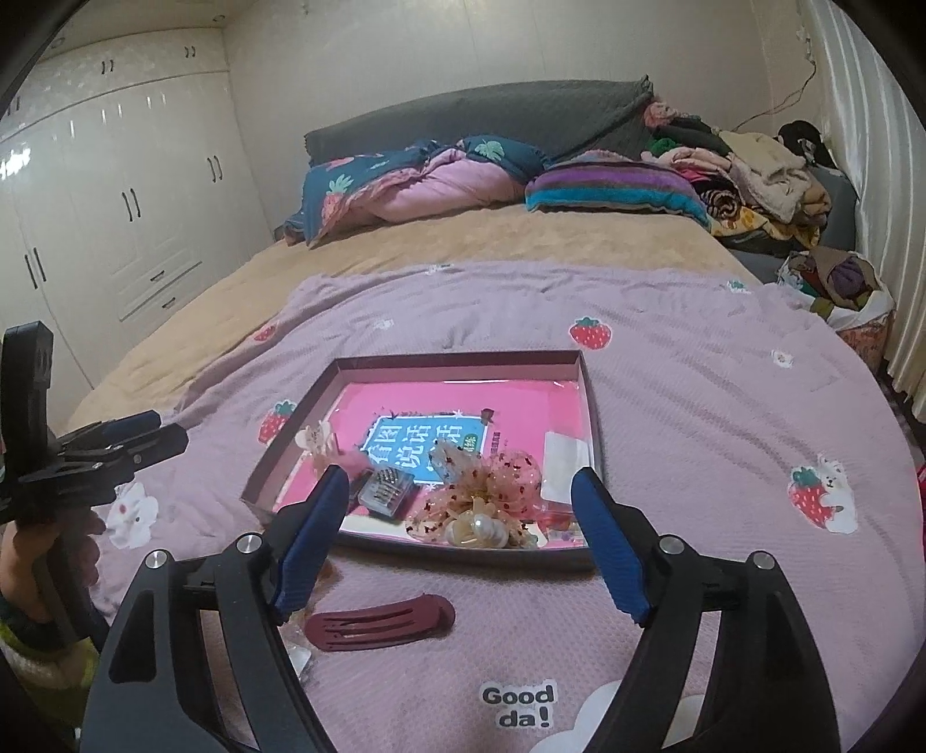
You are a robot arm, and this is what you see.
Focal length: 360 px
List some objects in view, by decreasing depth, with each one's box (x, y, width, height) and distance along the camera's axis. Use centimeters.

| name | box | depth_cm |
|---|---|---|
| grey headboard | [305, 77, 348, 87] | 148.6 |
| striped pillow | [526, 150, 184, 78] | 95.6 |
| shallow brown box | [241, 351, 363, 220] | 29.5 |
| maroon hair clip | [304, 594, 151, 58] | 19.9 |

